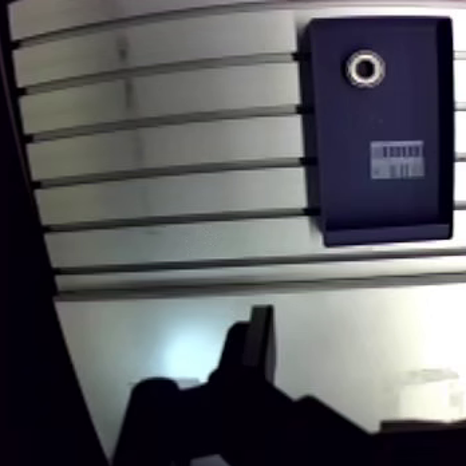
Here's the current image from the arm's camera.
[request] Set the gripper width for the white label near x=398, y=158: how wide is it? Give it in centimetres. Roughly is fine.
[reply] Best guess: 4 cm.
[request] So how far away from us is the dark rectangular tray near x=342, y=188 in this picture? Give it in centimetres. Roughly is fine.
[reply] Approximately 48 cm.
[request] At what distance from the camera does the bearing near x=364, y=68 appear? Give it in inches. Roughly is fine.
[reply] Close to 17 in.
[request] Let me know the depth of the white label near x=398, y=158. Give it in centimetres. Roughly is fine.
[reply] About 47 cm.
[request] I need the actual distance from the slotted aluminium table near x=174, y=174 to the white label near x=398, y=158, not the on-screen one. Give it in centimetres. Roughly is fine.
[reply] Around 21 cm, point to point.
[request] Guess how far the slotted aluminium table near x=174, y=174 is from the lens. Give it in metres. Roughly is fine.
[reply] It's 0.48 m away.
